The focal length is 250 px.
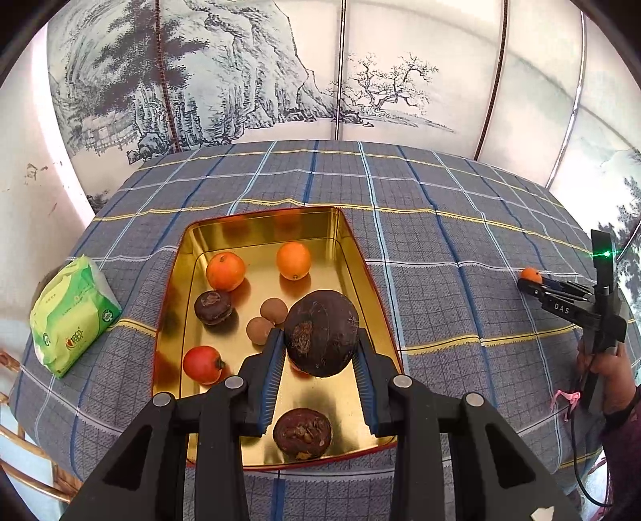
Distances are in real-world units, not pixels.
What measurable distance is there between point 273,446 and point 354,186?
382 mm

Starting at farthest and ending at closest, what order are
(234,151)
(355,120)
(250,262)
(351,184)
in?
(355,120) → (234,151) → (351,184) → (250,262)

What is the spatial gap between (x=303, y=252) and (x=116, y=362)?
0.715 feet

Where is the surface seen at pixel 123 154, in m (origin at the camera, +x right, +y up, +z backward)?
(-0.644, 0.391, -0.551)

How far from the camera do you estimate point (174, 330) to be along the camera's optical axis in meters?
0.189

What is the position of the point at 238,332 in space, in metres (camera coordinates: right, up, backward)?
(-0.075, -0.056, -0.218)

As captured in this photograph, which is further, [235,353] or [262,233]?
[262,233]

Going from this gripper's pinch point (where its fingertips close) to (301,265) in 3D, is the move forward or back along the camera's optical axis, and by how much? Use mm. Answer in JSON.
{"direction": "forward", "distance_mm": 110}

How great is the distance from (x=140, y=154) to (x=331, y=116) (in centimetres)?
61.8

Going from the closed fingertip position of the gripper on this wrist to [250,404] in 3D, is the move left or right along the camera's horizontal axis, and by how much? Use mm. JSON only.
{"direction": "left", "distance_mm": 21}

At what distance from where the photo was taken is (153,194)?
38.6 cm

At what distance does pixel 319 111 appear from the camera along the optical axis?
596 mm

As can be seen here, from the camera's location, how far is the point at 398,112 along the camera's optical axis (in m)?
0.589

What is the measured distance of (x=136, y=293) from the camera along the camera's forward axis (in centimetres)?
21.5

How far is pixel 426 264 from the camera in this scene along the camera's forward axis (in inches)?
11.15

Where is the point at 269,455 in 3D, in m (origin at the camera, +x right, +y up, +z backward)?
(-0.037, -0.140, -0.148)

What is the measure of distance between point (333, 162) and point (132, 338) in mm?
446

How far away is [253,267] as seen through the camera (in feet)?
0.885

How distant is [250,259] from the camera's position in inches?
10.90

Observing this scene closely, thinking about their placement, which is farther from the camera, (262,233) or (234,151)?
(234,151)

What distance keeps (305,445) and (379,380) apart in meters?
0.101

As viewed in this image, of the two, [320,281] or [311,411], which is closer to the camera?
[311,411]

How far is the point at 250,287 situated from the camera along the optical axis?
253mm

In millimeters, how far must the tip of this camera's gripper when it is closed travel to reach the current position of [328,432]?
78

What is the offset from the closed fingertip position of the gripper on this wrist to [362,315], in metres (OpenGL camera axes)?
(0.042, -0.006, -0.100)

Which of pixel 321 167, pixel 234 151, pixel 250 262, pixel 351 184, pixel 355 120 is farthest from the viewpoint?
pixel 355 120
